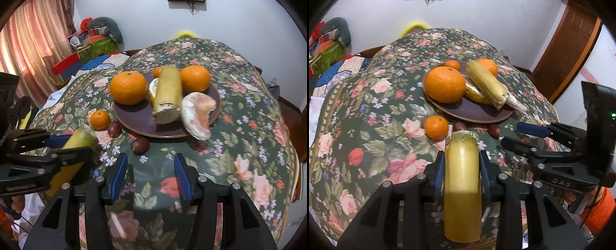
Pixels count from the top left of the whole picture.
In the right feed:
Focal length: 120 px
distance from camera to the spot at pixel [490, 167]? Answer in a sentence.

The camera sees the spot at pixel [490, 167] at a depth of 8.7cm.

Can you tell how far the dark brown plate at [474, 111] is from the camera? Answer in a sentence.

The camera sees the dark brown plate at [474, 111] at a depth of 20.3cm.

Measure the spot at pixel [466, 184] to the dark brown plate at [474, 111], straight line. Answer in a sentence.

A string stretched from the spot at pixel [466, 184] to the dark brown plate at [474, 111] would measure 13.7cm.

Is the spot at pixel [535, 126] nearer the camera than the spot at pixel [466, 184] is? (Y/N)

N

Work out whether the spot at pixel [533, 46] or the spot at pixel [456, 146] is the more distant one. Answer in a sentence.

Of the pair the spot at pixel [533, 46] and the spot at pixel [456, 146], the one farther out is the spot at pixel [533, 46].

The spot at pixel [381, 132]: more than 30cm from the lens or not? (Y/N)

N

